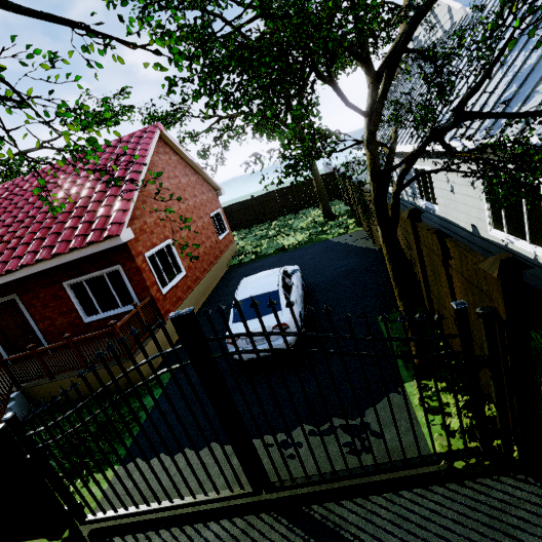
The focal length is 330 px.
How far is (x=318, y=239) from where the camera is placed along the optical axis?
15.9 meters

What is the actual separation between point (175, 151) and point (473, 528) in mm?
15239

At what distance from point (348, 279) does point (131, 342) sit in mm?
6738

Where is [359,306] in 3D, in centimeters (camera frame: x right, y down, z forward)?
(235, 92, 852)

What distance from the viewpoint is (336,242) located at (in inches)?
582

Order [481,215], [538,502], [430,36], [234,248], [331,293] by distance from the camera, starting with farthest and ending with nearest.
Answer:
[234,248]
[430,36]
[331,293]
[481,215]
[538,502]

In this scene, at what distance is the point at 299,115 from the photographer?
13.1 feet

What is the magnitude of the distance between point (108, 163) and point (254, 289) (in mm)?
7867

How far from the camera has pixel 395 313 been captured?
7.64 meters

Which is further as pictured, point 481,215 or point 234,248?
point 234,248

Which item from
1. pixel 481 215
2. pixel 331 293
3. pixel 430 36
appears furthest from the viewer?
pixel 430 36

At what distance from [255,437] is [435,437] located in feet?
9.40

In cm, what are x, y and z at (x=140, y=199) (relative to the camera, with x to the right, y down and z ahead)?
(-421, -232, 1083)

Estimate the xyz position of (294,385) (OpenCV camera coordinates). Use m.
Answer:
(0.48, 2.27, 6.54)

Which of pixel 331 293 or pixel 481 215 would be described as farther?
pixel 331 293

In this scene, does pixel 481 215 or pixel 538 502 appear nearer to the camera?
pixel 538 502

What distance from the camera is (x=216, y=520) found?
459 cm

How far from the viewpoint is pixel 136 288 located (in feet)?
32.8

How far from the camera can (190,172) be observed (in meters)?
15.8

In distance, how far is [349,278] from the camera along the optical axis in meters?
10.4

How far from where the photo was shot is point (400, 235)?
7505 mm

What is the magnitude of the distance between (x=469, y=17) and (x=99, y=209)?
1306 cm

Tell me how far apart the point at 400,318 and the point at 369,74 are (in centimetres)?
374
